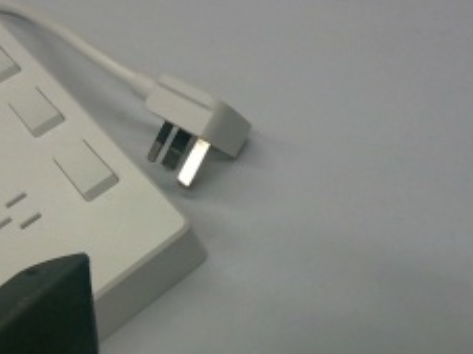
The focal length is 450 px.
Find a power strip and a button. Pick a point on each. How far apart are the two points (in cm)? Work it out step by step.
Power strip: pixel (5, 186), depth ≈ 17.1 cm
Button: pixel (84, 167), depth ≈ 16.9 cm
Difference across the image ≈ 3.1 cm
Depth difference = 17.1 − 16.9 = 0.2 cm
Distance = √(difference across the image² + depth difference²) = √(3.1² + 0.2²) = 3.1 cm
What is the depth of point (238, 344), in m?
0.157
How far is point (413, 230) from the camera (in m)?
0.173
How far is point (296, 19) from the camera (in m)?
0.244
